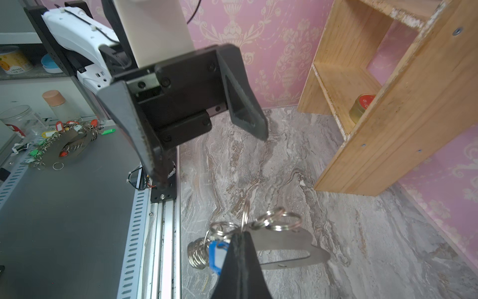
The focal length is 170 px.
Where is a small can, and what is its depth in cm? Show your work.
Pixel: (364, 100)
Edges: (351, 118), (368, 94)
Apparent size = √((368 - 351)² + (118 - 94)²) = 29 px
Physical size ≈ 7.5 cm
Distance = focal length · physical size / apparent size = 170 · 7.5 / 29 = 44.0 cm
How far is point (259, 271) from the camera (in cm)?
6.7
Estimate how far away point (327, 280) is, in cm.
39.1
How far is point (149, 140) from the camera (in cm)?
9.9
